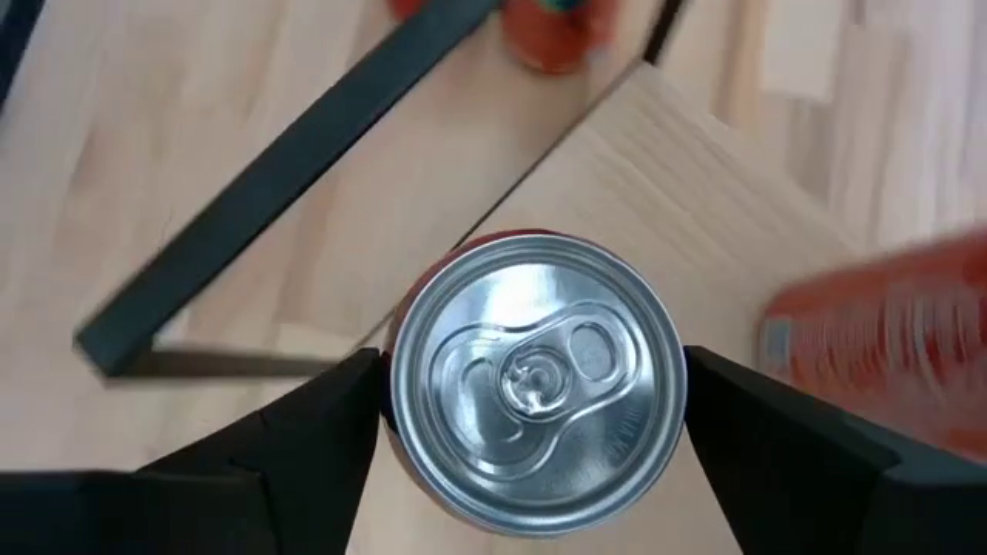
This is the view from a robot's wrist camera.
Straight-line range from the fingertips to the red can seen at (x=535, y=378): 20 millimeters.
